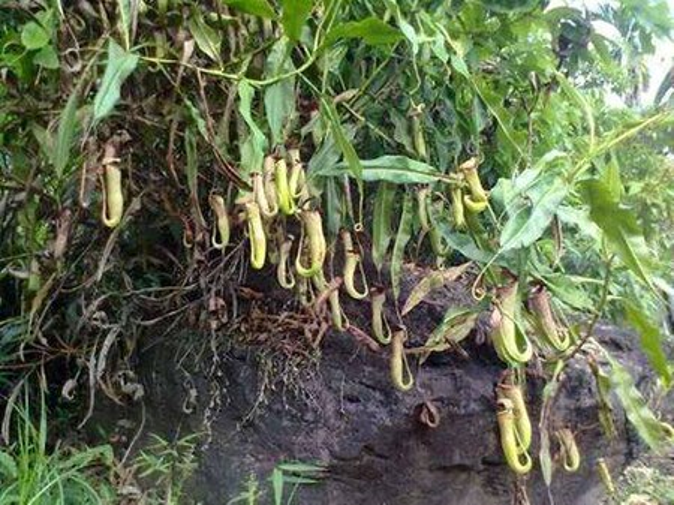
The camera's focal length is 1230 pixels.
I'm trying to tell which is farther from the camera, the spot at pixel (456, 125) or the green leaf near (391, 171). The spot at pixel (456, 125).
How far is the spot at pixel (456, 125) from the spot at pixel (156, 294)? 1.9ft.
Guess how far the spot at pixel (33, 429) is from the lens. 6.2ft.
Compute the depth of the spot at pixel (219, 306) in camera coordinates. 6.3ft.
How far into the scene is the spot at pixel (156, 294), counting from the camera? 6.5ft.
